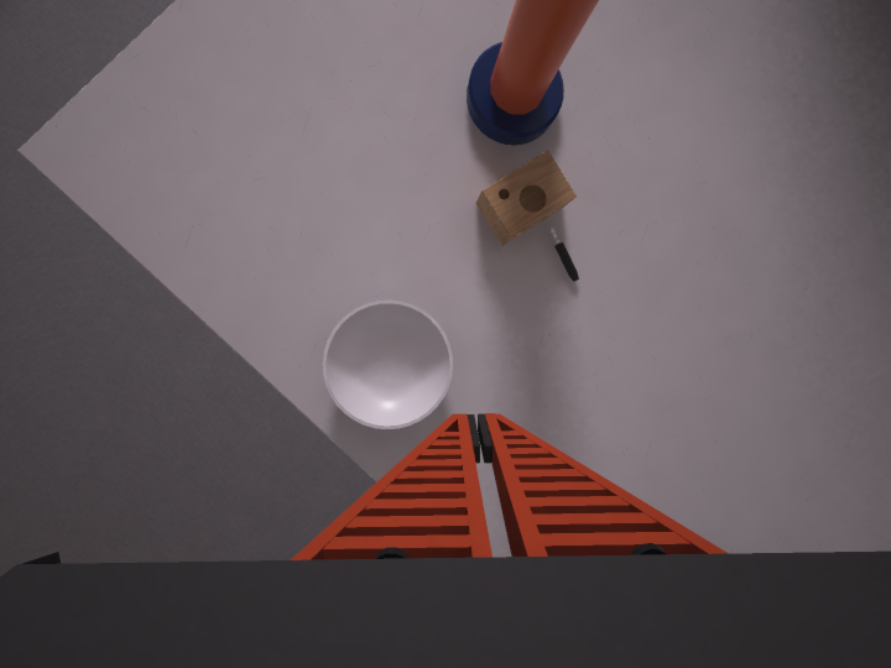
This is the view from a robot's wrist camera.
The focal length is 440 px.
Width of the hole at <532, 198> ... 0.024 metres
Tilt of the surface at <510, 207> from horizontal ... 0 deg
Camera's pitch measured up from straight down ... 5 deg
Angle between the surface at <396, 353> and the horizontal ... 0 deg
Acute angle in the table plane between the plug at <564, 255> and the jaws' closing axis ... 64 deg
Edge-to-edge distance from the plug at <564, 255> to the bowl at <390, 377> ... 0.137 metres
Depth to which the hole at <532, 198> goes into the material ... 0.013 metres
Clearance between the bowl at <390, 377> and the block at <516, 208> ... 0.099 metres
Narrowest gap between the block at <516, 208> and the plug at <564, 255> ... 0.009 metres
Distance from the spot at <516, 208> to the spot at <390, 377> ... 0.192 metres
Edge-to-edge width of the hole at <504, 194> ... 0.010 metres
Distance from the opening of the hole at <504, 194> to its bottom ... 0.009 metres
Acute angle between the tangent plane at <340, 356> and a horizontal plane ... 48 deg
